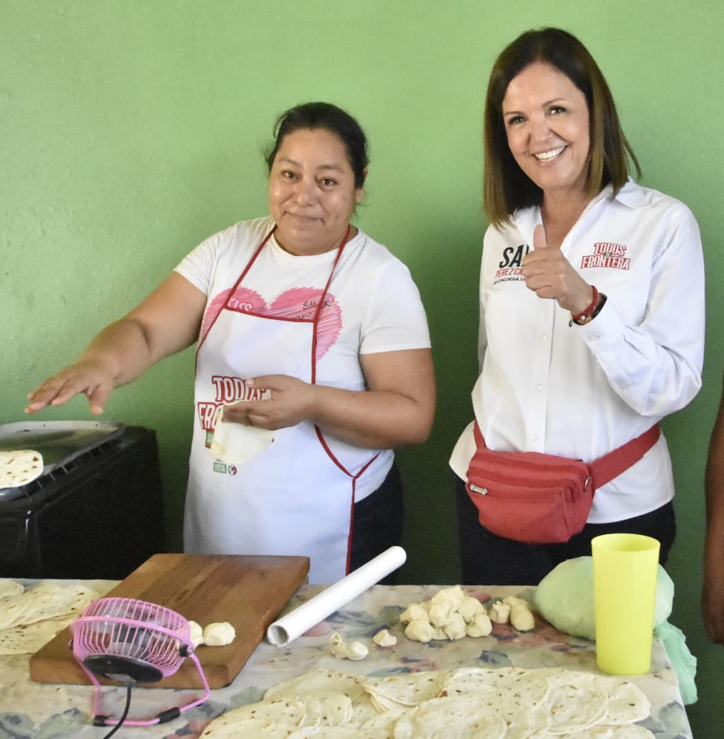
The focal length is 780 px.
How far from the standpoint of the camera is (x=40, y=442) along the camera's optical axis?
1731mm

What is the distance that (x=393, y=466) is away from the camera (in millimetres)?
1691

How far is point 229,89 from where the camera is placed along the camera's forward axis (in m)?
1.84

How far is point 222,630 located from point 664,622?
1.82 feet

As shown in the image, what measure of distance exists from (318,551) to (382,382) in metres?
0.35

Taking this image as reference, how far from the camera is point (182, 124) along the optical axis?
1865mm

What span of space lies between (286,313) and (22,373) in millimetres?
893

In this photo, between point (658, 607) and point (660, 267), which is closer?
point (658, 607)

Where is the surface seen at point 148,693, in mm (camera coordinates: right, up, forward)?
(-244, -370, 893)

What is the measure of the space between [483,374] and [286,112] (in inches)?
28.2

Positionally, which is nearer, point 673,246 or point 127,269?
point 673,246

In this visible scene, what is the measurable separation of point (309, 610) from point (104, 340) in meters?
0.71

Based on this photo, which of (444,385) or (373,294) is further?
(444,385)

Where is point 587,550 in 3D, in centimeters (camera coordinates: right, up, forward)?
(40, -32, 137)

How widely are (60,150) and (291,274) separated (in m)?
0.80

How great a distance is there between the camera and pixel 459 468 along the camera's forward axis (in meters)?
1.49

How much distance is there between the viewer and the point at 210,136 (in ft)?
6.11

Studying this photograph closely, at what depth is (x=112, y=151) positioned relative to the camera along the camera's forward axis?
190 cm

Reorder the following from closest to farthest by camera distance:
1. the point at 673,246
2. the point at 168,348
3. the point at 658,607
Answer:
the point at 658,607 < the point at 673,246 < the point at 168,348

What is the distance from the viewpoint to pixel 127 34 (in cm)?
185

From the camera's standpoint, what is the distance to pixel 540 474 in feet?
4.26

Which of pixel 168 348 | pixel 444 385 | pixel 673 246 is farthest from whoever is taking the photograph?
pixel 444 385

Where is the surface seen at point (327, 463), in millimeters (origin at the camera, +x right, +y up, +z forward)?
(-66, -179, 1493)
